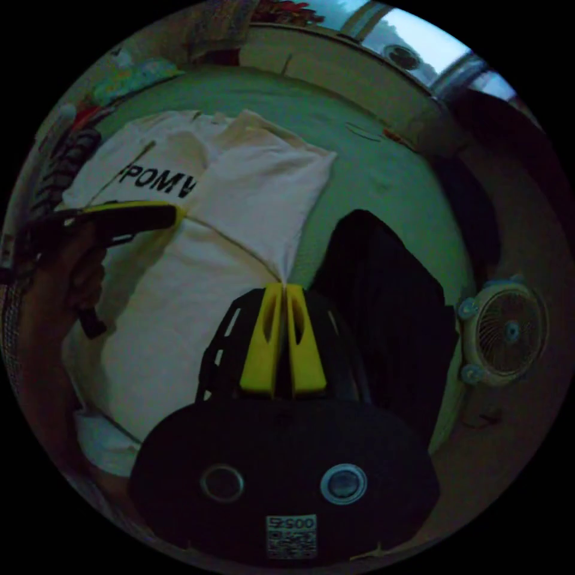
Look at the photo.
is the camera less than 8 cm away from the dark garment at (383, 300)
no
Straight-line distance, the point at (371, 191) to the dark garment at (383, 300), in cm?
approximately 28.0 cm
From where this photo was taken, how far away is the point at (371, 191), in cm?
approximately 29.3 cm
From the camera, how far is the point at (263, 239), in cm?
approximately 17.8 cm
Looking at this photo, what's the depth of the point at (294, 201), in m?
approximately 0.203 m
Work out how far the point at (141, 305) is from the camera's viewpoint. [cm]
approximately 14.1 cm
